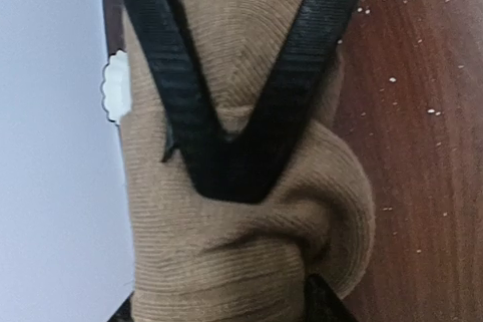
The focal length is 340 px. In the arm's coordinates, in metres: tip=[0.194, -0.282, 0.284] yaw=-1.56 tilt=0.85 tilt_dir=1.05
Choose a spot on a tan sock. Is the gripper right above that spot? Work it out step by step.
Tan sock: pixel (222, 269)
Spot straight below the gripper: (428, 165)
Error right in the image ≈ 0.016 m (measured in the arm's xy plane; from this camera angle, the point appears left of the landing spot)
Error up in the image ≈ 0.021 m (measured in the arm's xy plane; from this camera angle, the point appears below the landing spot)
Image right, in the arm's axes = (cos(yaw), sin(yaw)) = (cos(-1.56), sin(-1.56)) = (0.011, -1.000)
Image up, in the arm's axes = (-sin(yaw), cos(yaw)) = (1.000, 0.011)
Move = error right × image right + error up × image up = 0.016 × (0.011, -1.000) + 0.021 × (1.000, 0.011) = (0.021, -0.016) m
Target = tip + move = (0.194, -0.282) + (0.021, -0.016) = (0.215, -0.298) m
Length of the move = √(0.021² + (-0.016)²) = 0.026 m
Lined up (within 0.02 m)? 0.026 ≥ 0.02, so no
